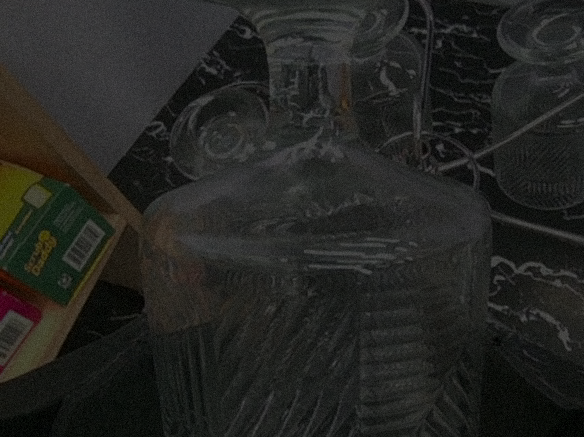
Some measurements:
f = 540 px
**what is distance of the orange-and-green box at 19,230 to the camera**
36.8 centimetres

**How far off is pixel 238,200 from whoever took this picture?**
8.9 centimetres

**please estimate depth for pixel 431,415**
8.6 centimetres

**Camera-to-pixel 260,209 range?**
8.6 centimetres

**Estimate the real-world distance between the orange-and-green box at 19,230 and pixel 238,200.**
32.8 centimetres

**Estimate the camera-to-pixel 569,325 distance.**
50.8 centimetres

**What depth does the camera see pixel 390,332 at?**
8.0 centimetres

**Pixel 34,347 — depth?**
39.7 centimetres

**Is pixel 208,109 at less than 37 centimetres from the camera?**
yep

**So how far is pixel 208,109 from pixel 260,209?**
21.9 centimetres

